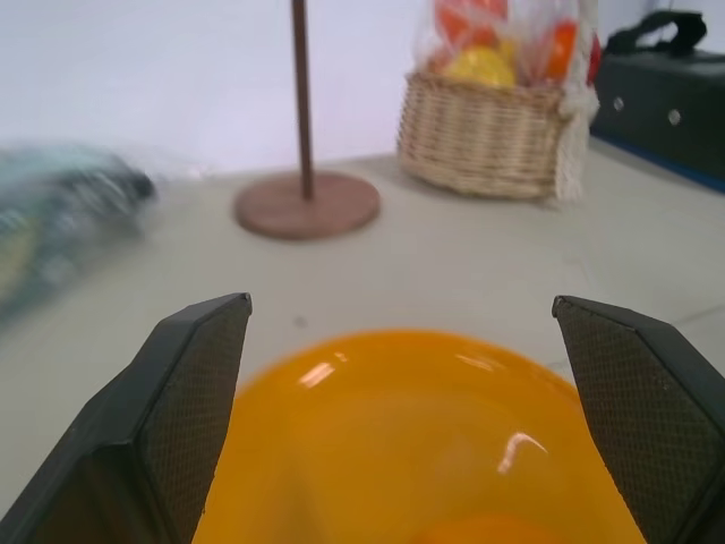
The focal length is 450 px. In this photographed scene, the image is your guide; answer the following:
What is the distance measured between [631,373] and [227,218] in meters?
0.43

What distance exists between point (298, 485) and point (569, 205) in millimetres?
401

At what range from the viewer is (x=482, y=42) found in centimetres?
43.6

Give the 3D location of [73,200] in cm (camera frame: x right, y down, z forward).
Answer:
(-23.1, -5.9, 35.2)

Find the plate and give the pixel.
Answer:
(397,387)

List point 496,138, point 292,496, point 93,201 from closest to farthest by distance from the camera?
point 292,496, point 93,201, point 496,138

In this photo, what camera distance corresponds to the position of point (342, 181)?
1.685 feet

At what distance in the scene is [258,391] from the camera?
23.3cm

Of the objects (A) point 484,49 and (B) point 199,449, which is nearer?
(B) point 199,449

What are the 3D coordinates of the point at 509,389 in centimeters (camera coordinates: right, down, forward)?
(7.8, 6.2, 23.7)

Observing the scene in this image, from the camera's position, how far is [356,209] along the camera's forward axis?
1.479 ft

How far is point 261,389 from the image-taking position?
0.23 metres

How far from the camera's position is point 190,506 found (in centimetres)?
6.8

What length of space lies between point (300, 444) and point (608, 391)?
167 millimetres

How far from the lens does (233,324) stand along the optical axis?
9.2 centimetres

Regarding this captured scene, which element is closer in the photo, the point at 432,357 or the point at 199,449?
the point at 199,449

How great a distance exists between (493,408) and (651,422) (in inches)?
6.76

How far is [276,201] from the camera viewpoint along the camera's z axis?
47.3cm
